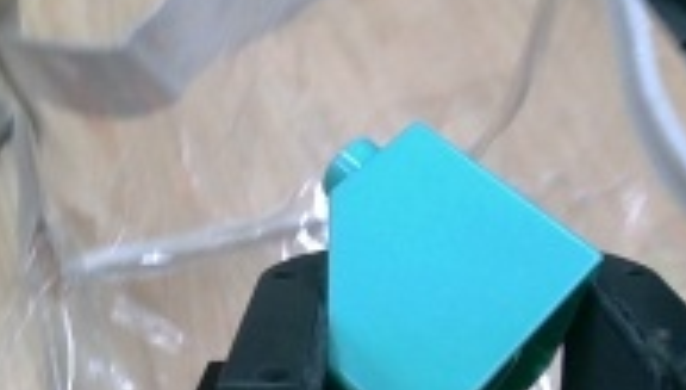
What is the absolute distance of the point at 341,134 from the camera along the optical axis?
1.305ft

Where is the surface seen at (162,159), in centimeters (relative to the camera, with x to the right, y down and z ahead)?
(-8.4, -1.6, 37.4)

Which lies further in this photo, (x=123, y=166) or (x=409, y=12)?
(x=409, y=12)

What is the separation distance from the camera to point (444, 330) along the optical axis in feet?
0.271

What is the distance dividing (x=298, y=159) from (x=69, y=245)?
112 millimetres

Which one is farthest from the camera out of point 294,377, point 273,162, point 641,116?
point 273,162

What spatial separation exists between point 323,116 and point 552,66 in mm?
145

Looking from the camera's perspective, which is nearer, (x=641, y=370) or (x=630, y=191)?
(x=641, y=370)

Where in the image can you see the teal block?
[444,295]

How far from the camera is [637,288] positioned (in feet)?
0.275

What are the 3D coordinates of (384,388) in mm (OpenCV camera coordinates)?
(4, 20, 80)

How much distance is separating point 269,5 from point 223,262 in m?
0.146

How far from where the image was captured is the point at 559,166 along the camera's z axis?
1.337 ft

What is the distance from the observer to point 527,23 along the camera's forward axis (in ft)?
1.541

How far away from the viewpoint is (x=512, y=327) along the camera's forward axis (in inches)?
3.22

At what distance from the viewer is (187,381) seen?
30.9cm

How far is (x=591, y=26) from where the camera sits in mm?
479

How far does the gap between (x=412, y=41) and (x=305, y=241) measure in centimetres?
15.1
